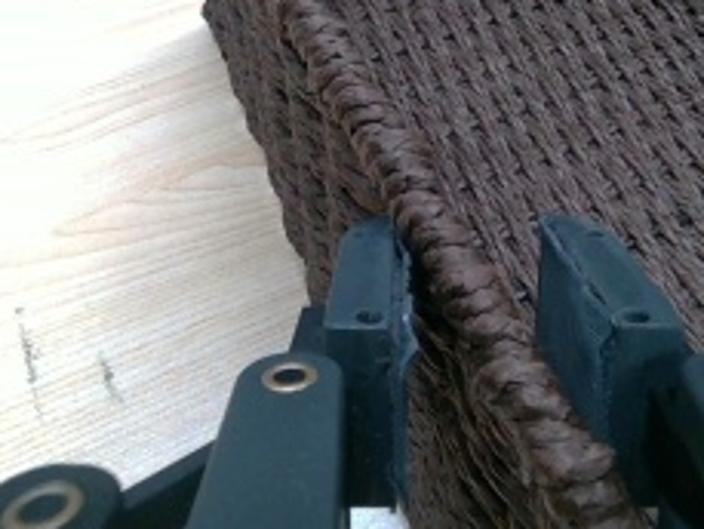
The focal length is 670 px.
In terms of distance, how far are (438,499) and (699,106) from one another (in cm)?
19.7

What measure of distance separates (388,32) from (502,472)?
222 millimetres

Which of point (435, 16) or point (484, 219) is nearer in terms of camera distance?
point (484, 219)

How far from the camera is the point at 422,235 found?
0.09 metres

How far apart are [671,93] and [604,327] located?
20.9cm

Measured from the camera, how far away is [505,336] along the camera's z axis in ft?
0.26

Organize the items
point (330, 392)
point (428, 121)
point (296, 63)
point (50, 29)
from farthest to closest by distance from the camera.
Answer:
point (50, 29) > point (428, 121) > point (296, 63) > point (330, 392)

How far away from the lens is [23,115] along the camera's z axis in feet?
0.89

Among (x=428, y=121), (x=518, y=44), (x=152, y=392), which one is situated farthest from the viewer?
(x=518, y=44)

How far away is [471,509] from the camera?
98mm

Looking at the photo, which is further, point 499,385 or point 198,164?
point 198,164

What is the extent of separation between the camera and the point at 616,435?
0.08 m

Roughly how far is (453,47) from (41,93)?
16.9cm

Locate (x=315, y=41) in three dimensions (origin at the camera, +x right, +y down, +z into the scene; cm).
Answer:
(-0.7, -4.3, 12.6)

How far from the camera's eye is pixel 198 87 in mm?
275

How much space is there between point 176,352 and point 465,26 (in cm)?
17.2

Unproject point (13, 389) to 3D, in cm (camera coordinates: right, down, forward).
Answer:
(-10.0, 3.7, 20.7)

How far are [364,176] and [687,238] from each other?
151mm

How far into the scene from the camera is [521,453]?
74 mm

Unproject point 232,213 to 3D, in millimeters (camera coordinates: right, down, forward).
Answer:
(-42, -18, 239)

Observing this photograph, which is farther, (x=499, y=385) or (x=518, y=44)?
(x=518, y=44)

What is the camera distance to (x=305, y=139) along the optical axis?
16.0cm

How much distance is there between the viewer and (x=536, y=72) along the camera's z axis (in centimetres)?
25.5
